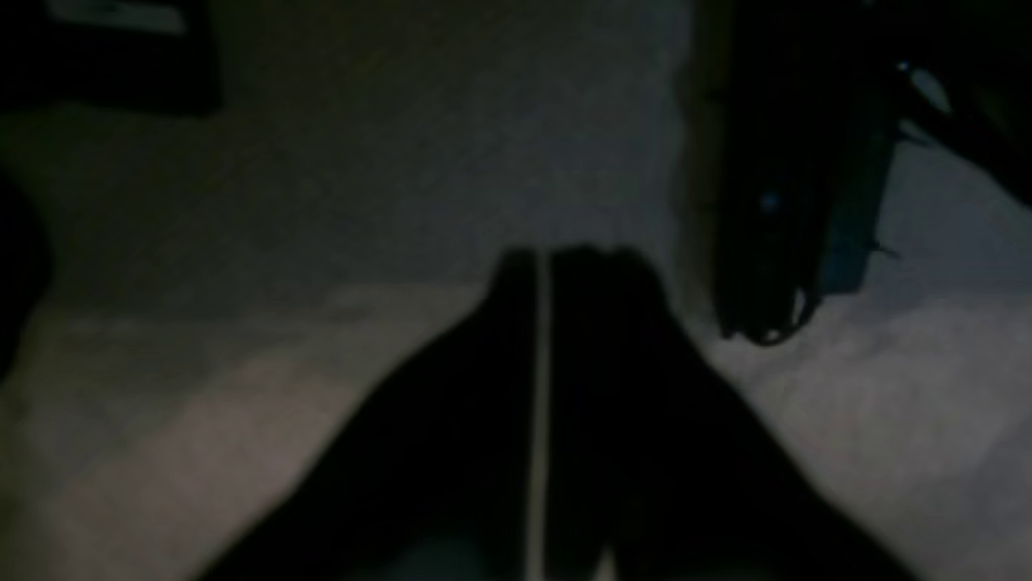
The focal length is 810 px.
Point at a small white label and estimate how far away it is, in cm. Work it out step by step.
Position in the image: (103, 12)
Edge pixels: (47, 6), (183, 22)
Size in the image = √((183 - 47)² + (22 - 6)²) = 137 px
Real size ≈ 9.2 cm
Depth = focal length × real size / size in the image = 810 × 9.2 / 137 = 54.4 cm
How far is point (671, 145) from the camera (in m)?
0.680
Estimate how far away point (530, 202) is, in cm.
71.6
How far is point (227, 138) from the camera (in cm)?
68.8
